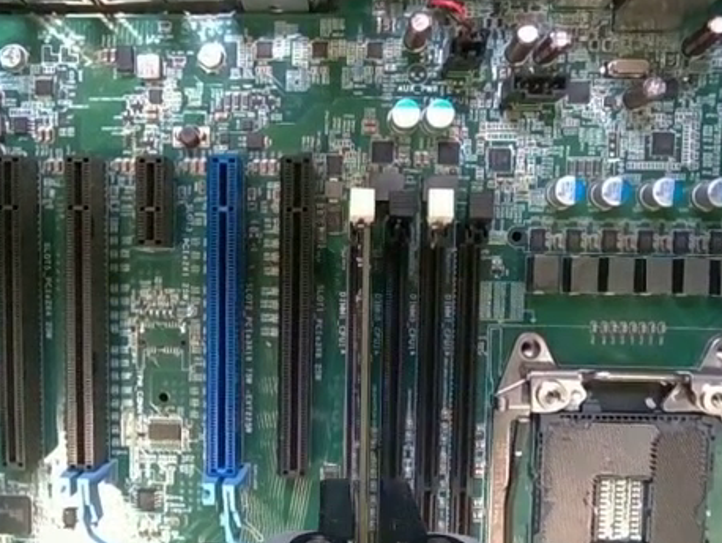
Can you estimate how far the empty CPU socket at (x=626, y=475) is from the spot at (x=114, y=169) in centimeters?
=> 17.4
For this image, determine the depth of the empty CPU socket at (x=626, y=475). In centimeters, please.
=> 18.1
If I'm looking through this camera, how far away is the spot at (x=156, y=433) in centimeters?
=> 18.0
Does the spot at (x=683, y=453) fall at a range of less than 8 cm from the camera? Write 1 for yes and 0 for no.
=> 0
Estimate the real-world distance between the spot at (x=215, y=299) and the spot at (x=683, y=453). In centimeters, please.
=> 14.2
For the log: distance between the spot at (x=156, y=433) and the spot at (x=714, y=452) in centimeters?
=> 16.4
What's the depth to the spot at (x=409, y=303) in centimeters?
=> 17.9
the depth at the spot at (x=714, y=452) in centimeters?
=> 18.3
